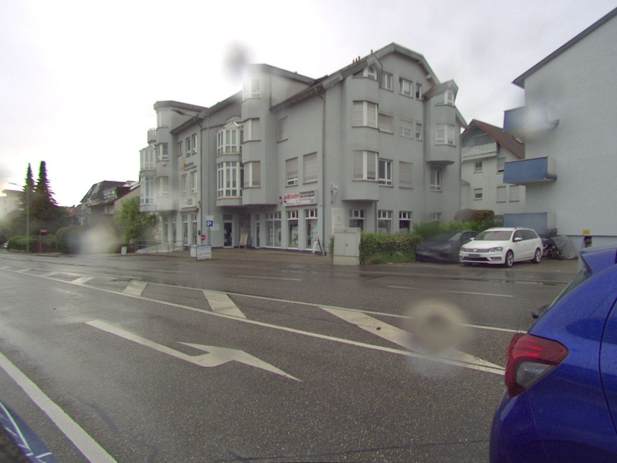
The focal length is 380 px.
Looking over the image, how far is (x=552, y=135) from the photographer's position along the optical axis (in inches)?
753

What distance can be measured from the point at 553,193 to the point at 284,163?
15492 mm

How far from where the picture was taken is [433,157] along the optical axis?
87.5 ft

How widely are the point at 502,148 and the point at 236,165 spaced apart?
26.1 meters

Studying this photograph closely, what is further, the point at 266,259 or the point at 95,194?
the point at 95,194

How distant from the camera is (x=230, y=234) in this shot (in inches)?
1163

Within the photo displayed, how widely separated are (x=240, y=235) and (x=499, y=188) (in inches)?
1005

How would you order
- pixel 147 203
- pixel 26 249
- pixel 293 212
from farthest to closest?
pixel 26 249 > pixel 147 203 > pixel 293 212

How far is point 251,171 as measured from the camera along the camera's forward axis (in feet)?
84.1

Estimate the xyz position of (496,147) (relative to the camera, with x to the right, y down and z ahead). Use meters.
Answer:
(18.36, -7.91, 37.03)

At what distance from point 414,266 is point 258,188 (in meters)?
13.6

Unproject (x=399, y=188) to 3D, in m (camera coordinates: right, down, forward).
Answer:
(6.10, -2.78, 25.50)

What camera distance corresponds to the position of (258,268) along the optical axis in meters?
16.9

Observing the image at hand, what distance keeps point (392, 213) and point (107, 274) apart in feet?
54.9

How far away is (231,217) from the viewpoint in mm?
29799

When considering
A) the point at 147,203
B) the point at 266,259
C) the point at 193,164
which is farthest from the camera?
the point at 147,203

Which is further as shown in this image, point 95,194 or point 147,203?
point 95,194

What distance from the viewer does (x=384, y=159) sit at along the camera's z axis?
24634 millimetres

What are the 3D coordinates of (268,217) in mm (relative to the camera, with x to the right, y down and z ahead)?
(-2794, -960, 27245)

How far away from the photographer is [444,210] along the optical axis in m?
28.5

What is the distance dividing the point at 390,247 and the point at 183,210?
20.0 metres

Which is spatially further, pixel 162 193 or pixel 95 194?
pixel 95 194

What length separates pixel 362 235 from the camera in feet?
54.5
